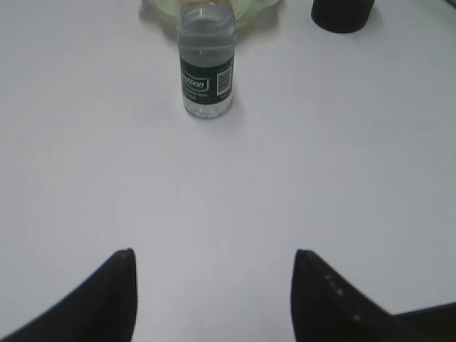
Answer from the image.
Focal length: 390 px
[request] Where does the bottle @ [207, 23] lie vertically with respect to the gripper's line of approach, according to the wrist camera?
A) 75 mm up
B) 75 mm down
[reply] A)
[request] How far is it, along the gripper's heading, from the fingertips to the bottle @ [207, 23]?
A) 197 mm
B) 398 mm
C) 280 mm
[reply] C)
